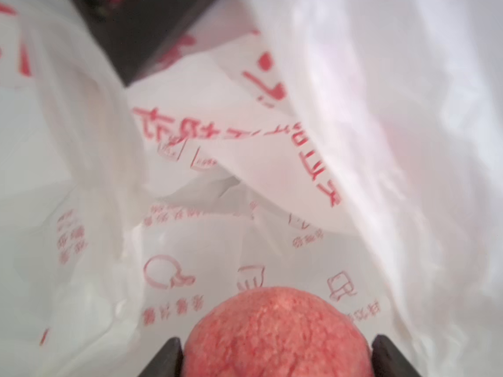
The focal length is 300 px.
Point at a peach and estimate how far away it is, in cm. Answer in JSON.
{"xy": [276, 372], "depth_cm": 7.1}
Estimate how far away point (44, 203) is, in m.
0.206
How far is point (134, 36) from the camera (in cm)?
6.3
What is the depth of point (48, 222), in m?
0.204
